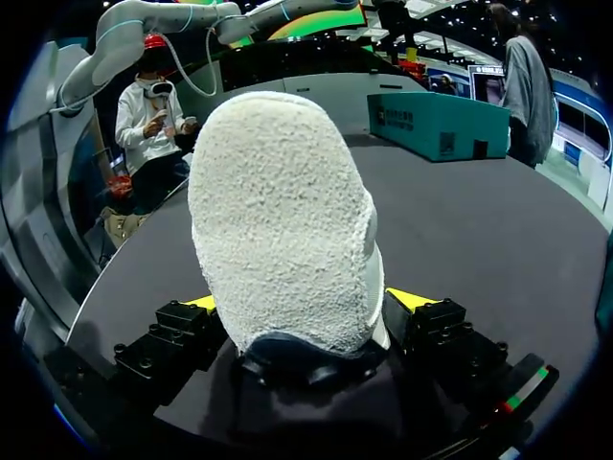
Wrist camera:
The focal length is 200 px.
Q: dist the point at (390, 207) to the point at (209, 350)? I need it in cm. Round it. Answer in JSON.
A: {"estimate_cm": 22}
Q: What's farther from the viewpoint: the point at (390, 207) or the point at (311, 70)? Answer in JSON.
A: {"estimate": "point at (311, 70)"}
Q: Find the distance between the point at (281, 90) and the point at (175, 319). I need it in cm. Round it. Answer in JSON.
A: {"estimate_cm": 260}
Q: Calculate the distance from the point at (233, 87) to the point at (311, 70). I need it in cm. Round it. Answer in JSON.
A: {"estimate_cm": 100}
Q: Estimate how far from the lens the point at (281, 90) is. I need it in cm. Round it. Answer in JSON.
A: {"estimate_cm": 208}
